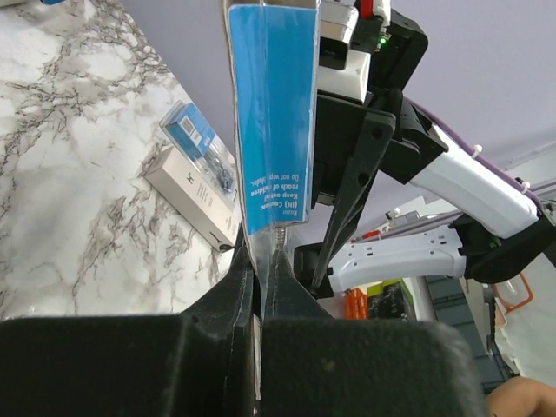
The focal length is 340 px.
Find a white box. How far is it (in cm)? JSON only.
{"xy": [172, 174], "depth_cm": 45.4}
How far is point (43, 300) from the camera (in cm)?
28.9
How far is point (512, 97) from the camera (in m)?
0.68
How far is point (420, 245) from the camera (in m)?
0.49
